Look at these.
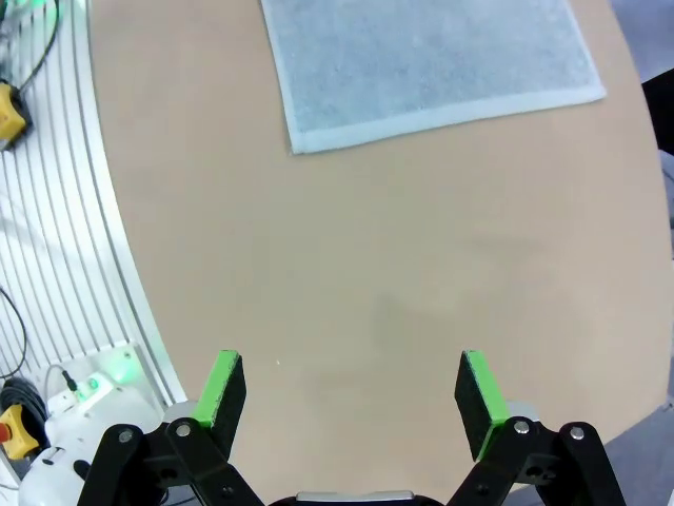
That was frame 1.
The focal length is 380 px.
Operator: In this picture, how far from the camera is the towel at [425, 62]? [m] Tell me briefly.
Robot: I'd say 0.311 m.
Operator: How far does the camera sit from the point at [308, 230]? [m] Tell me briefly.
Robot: Estimated at 0.329 m.
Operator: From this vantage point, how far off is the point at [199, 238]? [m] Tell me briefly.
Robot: I'd estimate 0.326 m.
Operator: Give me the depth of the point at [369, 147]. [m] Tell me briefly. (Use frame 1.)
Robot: Approximately 0.321 m.
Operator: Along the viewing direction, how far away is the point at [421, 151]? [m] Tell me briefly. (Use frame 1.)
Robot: About 0.323 m.
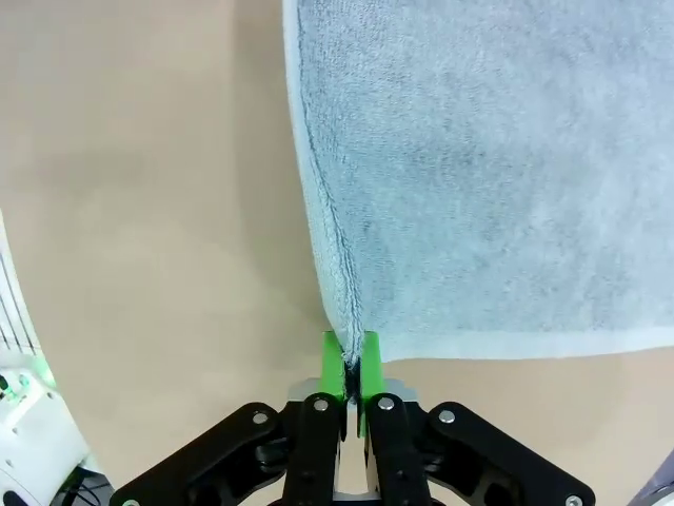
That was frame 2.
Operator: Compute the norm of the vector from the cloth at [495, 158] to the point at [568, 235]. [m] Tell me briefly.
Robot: approx 0.048 m
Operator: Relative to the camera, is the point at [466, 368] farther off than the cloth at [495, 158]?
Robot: Yes
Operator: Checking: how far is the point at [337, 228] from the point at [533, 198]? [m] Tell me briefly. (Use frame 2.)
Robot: The distance is about 0.079 m.
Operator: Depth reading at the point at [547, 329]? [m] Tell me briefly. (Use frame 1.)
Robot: Its depth is about 0.353 m.
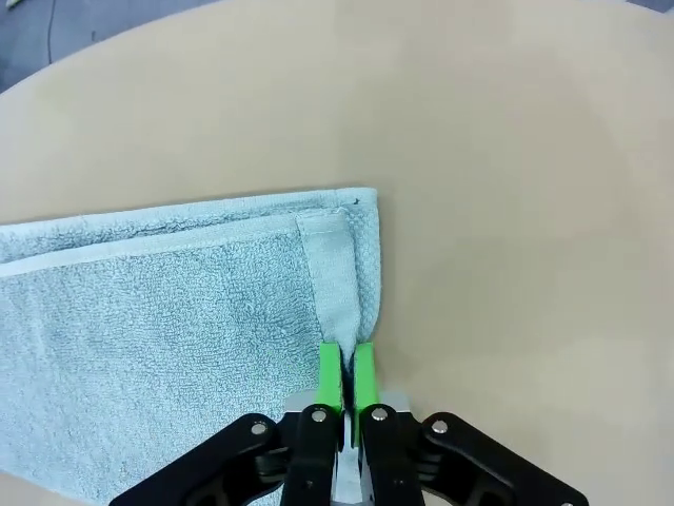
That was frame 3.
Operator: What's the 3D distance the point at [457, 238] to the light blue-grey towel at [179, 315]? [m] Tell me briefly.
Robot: Roughly 0.118 m in a straight line.
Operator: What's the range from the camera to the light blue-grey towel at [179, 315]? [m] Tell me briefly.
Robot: It's 0.148 m away.
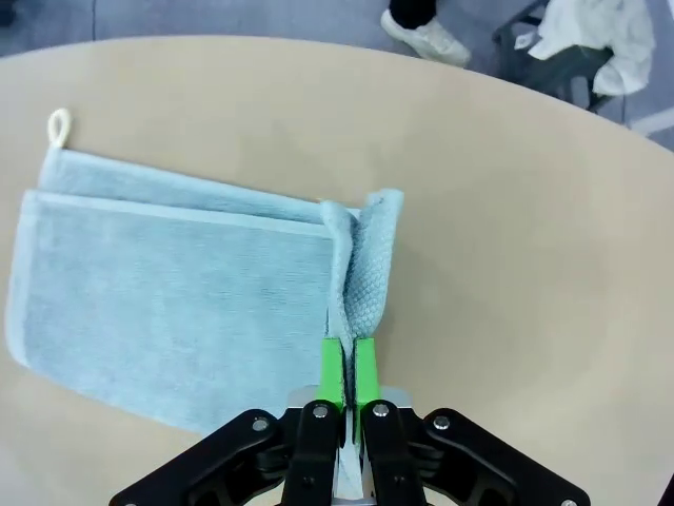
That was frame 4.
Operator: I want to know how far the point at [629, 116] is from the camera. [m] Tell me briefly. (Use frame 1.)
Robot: Its depth is about 0.325 m.
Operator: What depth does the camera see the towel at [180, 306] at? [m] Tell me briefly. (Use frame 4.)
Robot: About 0.245 m.
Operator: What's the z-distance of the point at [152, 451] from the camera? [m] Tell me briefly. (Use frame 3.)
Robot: It's about 0.160 m away.
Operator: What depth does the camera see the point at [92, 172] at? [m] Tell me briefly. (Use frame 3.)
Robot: Its depth is about 0.157 m.
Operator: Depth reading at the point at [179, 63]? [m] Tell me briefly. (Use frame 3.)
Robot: 0.148 m or so.
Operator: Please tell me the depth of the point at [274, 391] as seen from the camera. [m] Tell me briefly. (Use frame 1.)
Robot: It's roughly 0.350 m from the lens.
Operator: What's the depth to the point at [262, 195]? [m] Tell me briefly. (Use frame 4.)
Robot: Its depth is about 0.238 m.
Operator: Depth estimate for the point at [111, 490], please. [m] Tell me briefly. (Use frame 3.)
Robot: Looks like 0.168 m.
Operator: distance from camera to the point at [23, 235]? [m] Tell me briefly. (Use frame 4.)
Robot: Around 0.242 m.
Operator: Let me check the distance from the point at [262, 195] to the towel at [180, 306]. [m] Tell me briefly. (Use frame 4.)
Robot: I'd say 0.094 m.
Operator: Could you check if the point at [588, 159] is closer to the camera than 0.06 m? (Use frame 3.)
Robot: No
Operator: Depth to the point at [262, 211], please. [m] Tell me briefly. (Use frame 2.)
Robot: Around 0.164 m.
